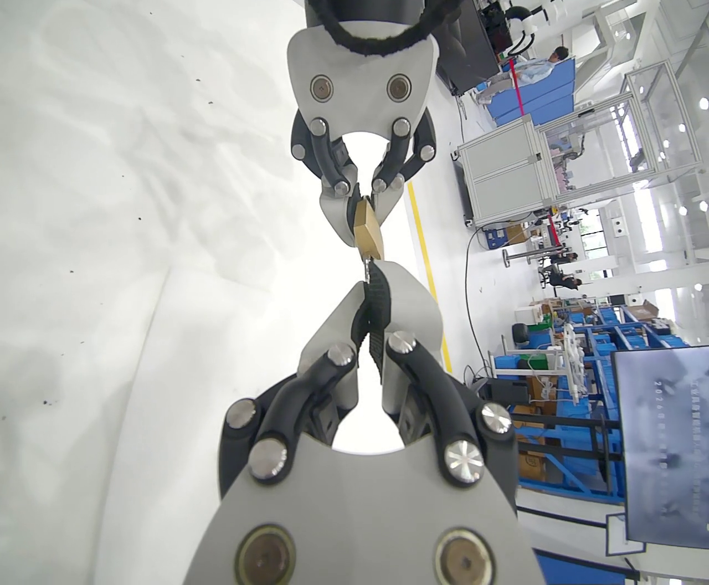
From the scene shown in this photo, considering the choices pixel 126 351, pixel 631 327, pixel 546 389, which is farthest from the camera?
pixel 631 327

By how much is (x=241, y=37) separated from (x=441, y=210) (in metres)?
2.40

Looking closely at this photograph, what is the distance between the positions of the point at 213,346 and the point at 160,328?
4.2cm

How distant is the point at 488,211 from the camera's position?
112.22 inches

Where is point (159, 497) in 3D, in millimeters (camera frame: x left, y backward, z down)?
(139, -167, 152)

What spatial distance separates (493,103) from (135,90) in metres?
7.12

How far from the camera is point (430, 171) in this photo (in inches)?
96.17

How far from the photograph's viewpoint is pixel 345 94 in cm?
13.5

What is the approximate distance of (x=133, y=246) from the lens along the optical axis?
0.613 feet

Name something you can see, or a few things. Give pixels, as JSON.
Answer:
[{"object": "small brass padlock", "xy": [370, 235]}, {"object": "silver key", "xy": [367, 270]}]

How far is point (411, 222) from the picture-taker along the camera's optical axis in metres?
1.98

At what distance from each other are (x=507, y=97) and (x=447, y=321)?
5781 millimetres

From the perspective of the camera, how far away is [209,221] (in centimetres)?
23.2

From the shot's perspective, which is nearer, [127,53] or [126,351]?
[126,351]

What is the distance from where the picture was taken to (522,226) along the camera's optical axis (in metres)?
3.30

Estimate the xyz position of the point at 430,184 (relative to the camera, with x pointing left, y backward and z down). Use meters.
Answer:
(-0.676, -2.407, -0.885)

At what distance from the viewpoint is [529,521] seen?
2.37 m

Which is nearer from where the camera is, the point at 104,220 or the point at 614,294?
the point at 104,220
